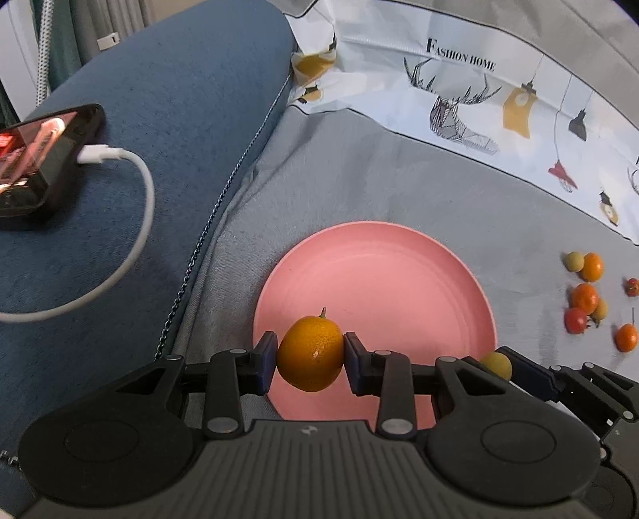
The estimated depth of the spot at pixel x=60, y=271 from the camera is 9.6 centimeters.
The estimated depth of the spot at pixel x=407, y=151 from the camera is 34.0 centimeters.
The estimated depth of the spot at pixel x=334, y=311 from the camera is 23.1 centimeters.
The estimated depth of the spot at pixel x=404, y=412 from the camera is 6.5 centimeters.
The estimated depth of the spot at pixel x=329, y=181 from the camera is 29.4 centimeters.
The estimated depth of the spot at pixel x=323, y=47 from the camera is 33.1 centimeters.
